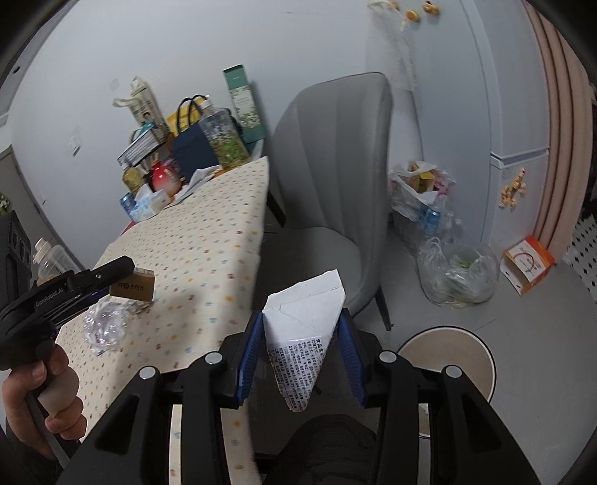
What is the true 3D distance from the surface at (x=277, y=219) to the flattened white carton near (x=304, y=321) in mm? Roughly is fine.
1009
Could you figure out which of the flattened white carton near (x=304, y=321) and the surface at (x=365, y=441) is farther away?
surface at (x=365, y=441)
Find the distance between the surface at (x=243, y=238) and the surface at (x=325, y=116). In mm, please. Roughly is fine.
450
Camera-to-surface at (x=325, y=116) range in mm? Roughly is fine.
546
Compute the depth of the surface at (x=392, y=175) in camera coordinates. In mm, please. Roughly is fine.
1039
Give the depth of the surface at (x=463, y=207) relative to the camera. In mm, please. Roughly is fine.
818
